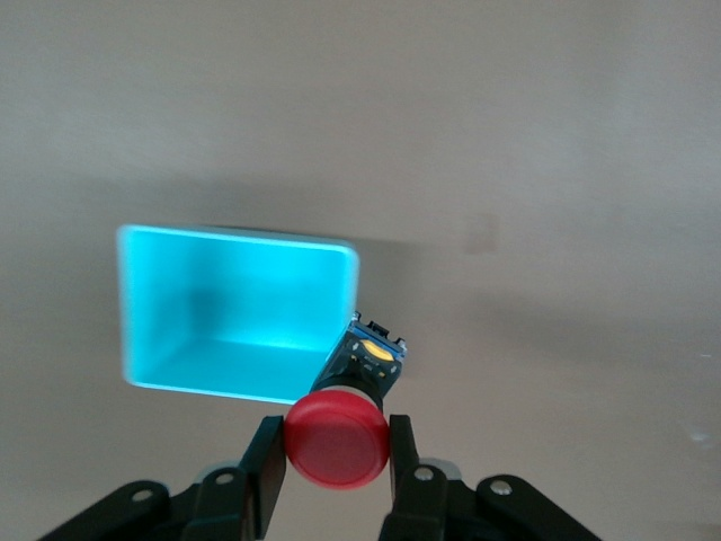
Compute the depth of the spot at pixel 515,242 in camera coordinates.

33 cm.

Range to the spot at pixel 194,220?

34 cm.

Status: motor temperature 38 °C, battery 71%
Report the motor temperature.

38 °C

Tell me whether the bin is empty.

Yes, the bin looks empty.

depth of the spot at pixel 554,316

34 cm.

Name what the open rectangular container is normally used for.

Holding or storing things

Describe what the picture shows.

A black two-fingered gripper holds an object with a round red top and a small circuit board beside a bright blue bin on a plain greyish surface.

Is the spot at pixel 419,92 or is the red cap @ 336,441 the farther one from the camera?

The spot at pixel 419,92.

